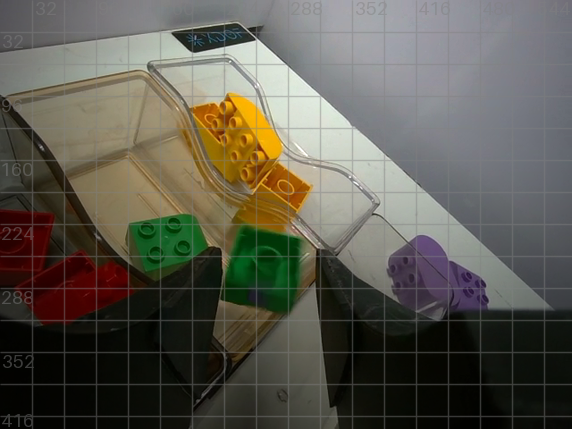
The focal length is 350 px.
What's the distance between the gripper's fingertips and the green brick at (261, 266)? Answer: 0.007 metres
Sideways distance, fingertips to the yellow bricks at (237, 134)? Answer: left: 0.025 metres
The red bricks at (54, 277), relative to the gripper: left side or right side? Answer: left
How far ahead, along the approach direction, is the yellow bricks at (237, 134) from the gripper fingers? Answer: 0.118 metres
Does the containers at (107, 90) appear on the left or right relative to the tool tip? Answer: left
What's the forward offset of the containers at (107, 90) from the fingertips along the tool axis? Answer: 0.100 metres
